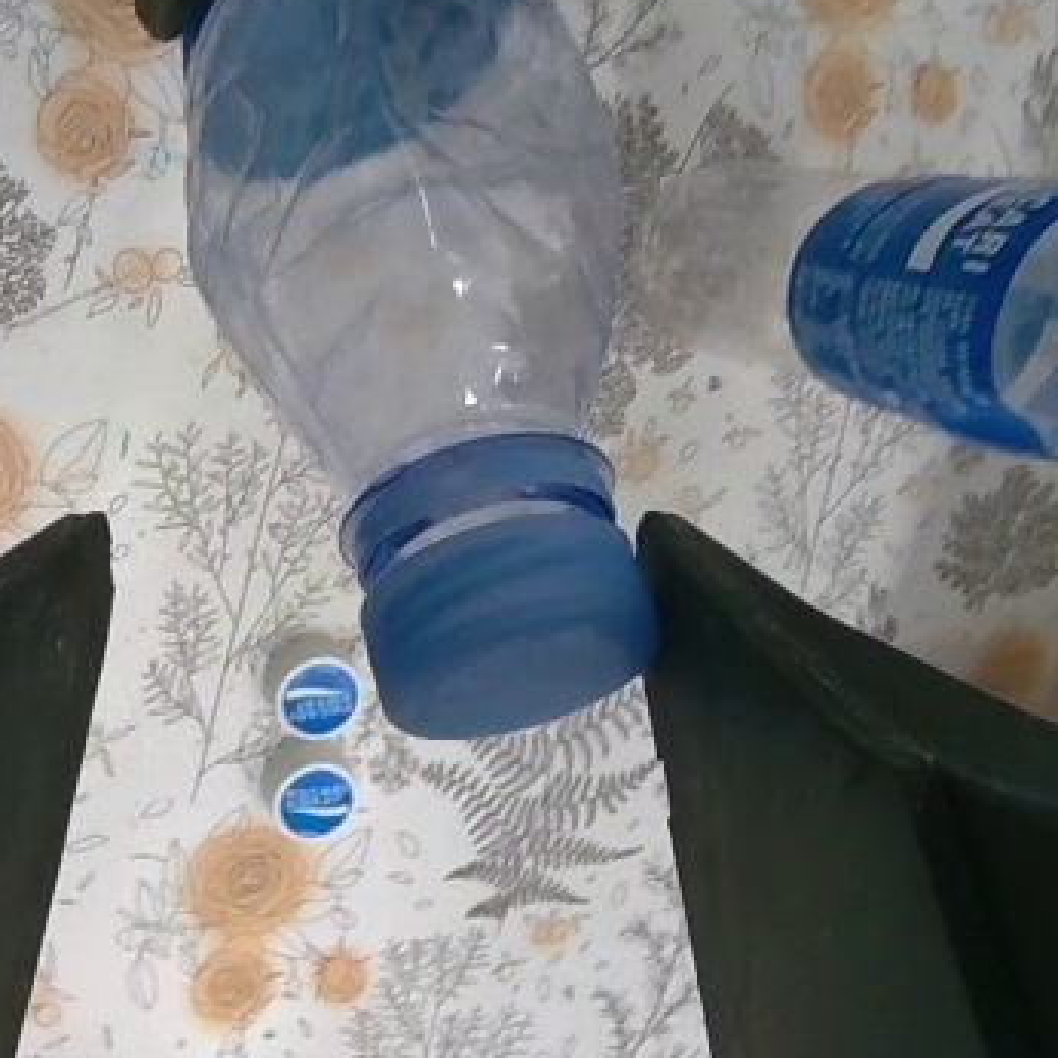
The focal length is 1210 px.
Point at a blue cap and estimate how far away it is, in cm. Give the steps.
Position in the image: (506, 625)
Opposite edges: (460, 446), (535, 724)
Size in pixels = √((535 − 460)² + (724 − 446)²) = 288 px
True size ≈ 3.4 cm
Depth = focal length × true size ÷ size in pixels = 1210 × 3.4 ÷ 288 = 14.3 cm
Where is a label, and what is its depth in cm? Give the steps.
Position in the image: (900, 282)
Opposite edges: (903, 411), (971, 179)
Size in pixels = √((971 − 903)² + (411 − 179)²) = 242 px
True size ≈ 5.4 cm
Depth = focal length × true size ÷ size in pixels = 1210 × 5.4 ÷ 242 = 27.0 cm
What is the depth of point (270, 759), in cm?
39.9
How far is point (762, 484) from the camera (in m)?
0.432
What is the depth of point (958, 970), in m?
0.065
